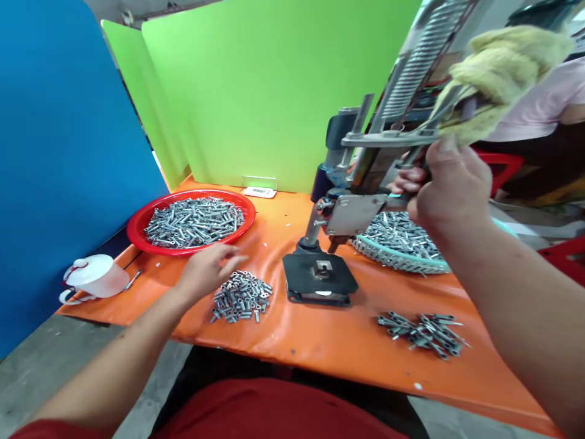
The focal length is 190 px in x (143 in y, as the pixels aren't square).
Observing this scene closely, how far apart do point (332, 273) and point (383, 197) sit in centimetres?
25.7

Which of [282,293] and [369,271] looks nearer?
[282,293]

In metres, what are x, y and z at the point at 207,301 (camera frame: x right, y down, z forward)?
(-0.173, 0.226, 0.363)

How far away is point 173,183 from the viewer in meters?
0.728

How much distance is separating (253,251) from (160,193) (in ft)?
1.246

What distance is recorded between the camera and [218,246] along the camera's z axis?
0.982 feet

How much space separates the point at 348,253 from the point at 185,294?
41.1cm

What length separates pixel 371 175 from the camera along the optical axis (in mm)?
231

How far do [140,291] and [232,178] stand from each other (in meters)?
0.605

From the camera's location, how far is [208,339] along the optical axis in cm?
31.4

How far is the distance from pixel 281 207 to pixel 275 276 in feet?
1.089

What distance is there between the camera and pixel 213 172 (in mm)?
735

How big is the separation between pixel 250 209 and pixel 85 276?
41.3 centimetres

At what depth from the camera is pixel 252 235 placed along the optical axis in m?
0.547

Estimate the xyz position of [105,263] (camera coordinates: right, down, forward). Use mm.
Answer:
(-377, 124, 298)

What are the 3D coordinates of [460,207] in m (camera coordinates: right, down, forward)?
(0.148, -0.015, 0.233)

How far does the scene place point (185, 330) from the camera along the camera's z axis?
315mm

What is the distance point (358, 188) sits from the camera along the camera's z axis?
9.73 inches

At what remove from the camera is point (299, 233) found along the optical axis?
579 mm

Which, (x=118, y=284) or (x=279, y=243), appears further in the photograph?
(x=279, y=243)
